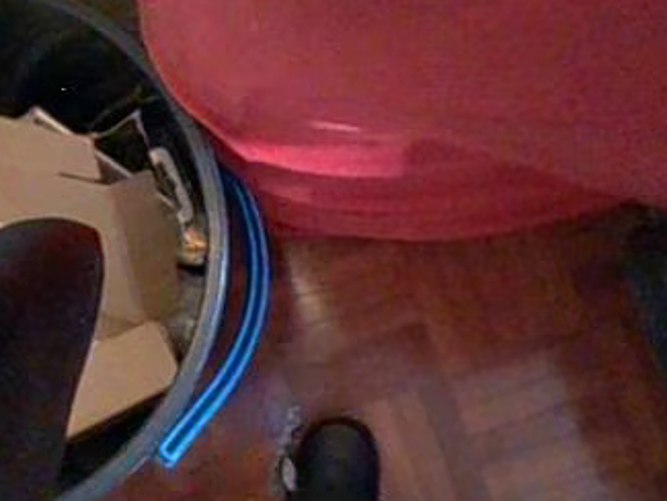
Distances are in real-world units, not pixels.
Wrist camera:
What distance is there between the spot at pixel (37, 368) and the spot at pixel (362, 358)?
The spot at pixel (37, 368) and the spot at pixel (362, 358) are 59.8 cm apart.

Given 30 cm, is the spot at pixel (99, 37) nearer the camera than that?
no

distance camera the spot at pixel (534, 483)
The spot at pixel (534, 483) has a depth from the camera of 65.7 cm.

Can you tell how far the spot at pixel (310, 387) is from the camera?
The camera depth at the spot at pixel (310, 387) is 66.9 cm.

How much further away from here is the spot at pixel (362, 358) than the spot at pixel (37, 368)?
Measured from the camera, the spot at pixel (362, 358) sits behind the spot at pixel (37, 368) by 59.1 cm.

